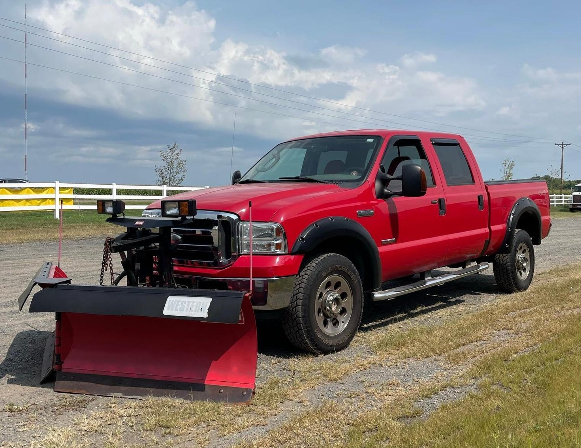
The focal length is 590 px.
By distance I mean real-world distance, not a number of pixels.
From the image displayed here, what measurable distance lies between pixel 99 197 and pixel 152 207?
15177 millimetres

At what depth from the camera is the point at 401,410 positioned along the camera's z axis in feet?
12.1

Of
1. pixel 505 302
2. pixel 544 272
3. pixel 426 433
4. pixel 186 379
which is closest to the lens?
pixel 426 433

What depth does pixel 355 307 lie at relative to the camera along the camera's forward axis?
521 cm

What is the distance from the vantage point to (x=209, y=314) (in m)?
3.84

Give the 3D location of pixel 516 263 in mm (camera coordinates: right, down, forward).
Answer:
(2992, 528, 7832)

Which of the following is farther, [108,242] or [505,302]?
[505,302]

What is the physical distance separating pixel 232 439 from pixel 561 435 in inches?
70.0

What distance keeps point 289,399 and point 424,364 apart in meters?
1.31

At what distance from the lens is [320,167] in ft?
20.1

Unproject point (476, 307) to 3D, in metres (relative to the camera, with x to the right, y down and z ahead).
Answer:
(2.22, 1.00, 7.07)

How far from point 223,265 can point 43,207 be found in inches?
633

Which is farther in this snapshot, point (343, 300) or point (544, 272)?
point (544, 272)

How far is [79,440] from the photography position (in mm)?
3389

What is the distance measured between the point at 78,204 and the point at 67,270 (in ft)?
41.5

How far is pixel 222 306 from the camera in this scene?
151 inches

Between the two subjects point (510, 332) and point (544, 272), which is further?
point (544, 272)

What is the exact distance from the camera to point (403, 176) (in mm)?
5473

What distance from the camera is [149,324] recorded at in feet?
14.3

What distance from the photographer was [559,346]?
4.82 meters

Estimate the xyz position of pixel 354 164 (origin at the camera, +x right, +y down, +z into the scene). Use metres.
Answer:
(0.63, -0.59, 5.88)

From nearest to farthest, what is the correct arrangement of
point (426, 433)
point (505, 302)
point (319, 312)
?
point (426, 433) < point (319, 312) < point (505, 302)

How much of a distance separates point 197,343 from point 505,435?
214 cm
